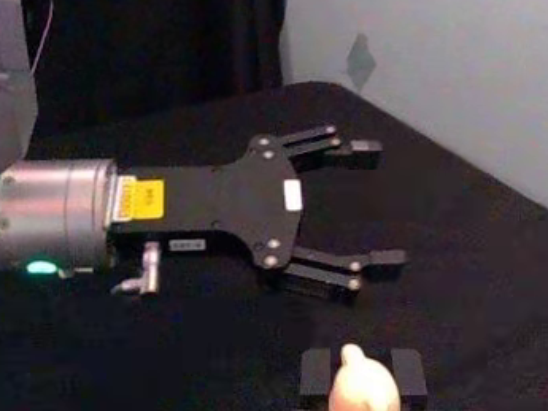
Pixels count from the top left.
Q1. Please determine whether point 521,49 is closer to the camera than point 509,373. (yes/no)
A1. no

Q2. Check if point 421,314 is closer to camera than point 121,19. (yes/no)
A2. yes

Q3. Would you say point 221,335 is behind point 289,276, depth-wise, from the camera's view? (yes/no)
A3. yes

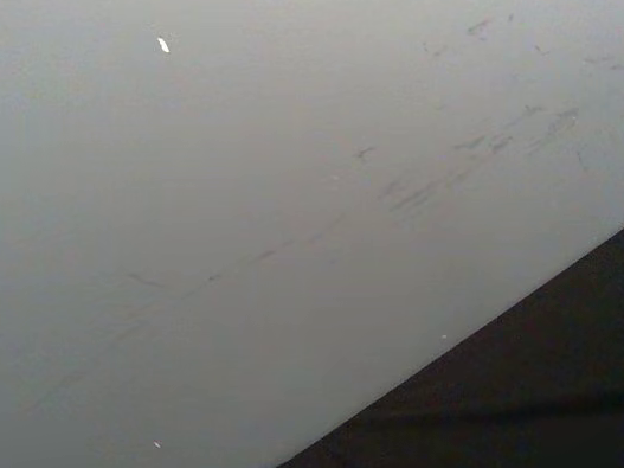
Q4. Please determine whether point 58,356 is closer to the camera than point 516,283. (yes/no)
A4. yes

Q5. Check if point 319,166 is closer to camera than point 617,51. (yes/no)
A5. yes

Q6. Would you say point 615,352 is behind point 335,438, depth-wise, from the camera's view? (yes/no)
A6. no

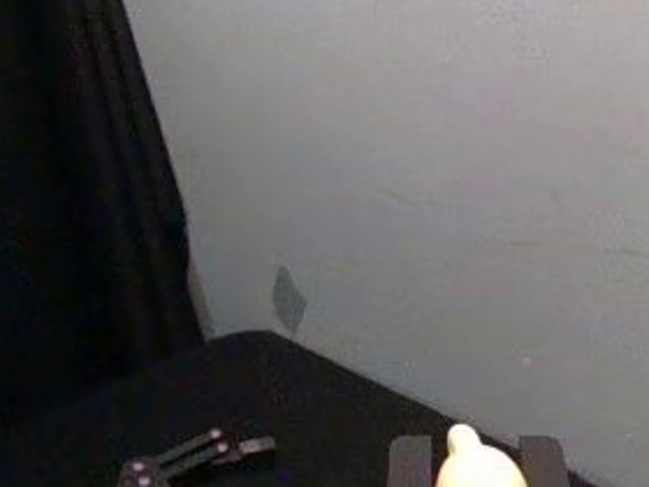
Q7. Please determine whether point 202,376 is closer to the camera than point 339,177. (yes/no)
A7. no

Q8. Check if point 107,242 is closer to camera than point 270,77. (yes/no)
A8. no

Q9. Would you say point 344,406 is behind point 75,321, depth-wise, from the camera's view? (yes/no)
A9. no

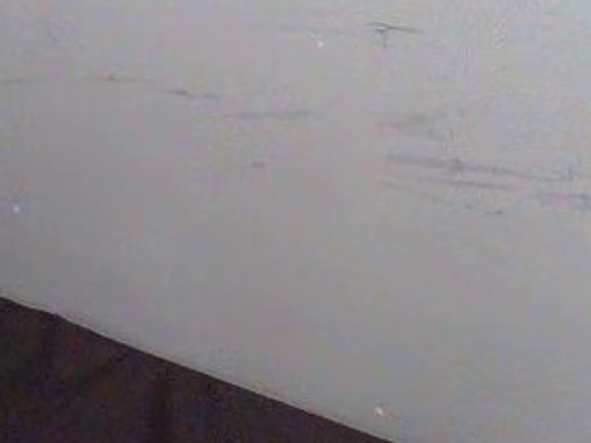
Q10. Please determine whether point 42,319 is closer to the camera than point 575,340. (yes/no)
A10. no

Q11. Check if point 375,102 is closer to camera than point 34,127. (yes/no)
A11. yes

Q12. Would you say point 435,80 is behind point 15,313, depth-wise, from the camera's view? (yes/no)
A12. no

